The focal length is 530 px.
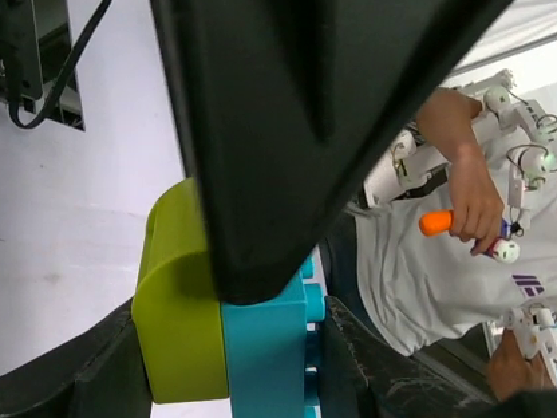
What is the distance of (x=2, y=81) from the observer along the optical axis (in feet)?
1.17

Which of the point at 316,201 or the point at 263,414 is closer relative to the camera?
the point at 316,201

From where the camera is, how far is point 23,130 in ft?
1.20

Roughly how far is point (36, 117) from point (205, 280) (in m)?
0.32

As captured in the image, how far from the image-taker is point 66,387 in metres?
0.08

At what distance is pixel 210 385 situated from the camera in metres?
0.12

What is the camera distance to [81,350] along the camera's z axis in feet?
0.32

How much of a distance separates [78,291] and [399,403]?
0.34 meters

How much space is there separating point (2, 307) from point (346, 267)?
2.997 feet

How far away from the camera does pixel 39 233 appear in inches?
13.83

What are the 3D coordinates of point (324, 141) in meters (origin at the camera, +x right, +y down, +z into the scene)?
(0.007, -0.011, 0.087)

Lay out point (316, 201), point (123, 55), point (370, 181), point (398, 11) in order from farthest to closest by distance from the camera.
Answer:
point (370, 181), point (123, 55), point (316, 201), point (398, 11)

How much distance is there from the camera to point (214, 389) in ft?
0.41

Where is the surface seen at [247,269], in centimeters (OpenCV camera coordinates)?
(-0.6, 1.2, 9.9)

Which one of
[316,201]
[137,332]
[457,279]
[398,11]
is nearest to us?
[398,11]

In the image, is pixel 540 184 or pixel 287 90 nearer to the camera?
pixel 287 90

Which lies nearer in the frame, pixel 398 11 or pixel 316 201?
pixel 398 11

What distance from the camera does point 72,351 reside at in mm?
95

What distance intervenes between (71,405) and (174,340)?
42mm

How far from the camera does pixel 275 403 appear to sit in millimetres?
130

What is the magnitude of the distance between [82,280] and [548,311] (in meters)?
0.93

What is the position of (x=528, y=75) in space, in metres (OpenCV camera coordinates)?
(1.191, -0.633, 2.597)

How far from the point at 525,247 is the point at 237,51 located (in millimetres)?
1167
